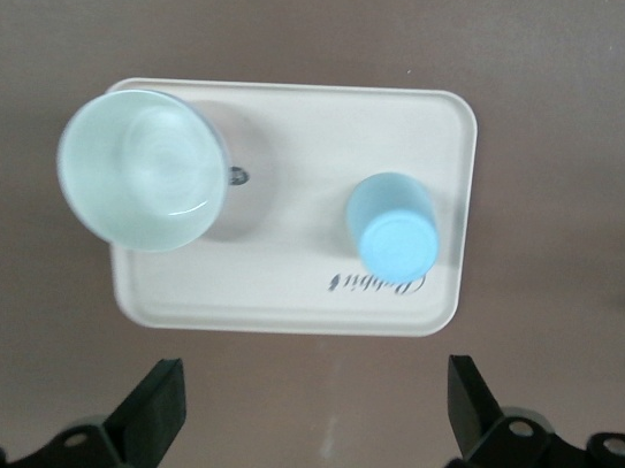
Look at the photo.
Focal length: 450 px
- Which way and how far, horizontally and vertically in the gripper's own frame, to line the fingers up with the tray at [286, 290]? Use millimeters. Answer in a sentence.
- Aligning the claw with the tray at [286, 290] in the tool frame takes 45 millimeters to the left and 44 millimeters down.
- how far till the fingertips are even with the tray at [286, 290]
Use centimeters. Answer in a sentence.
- The approach-axis offset between the TCP and the tray at [286, 290] is 23.8 centimeters.
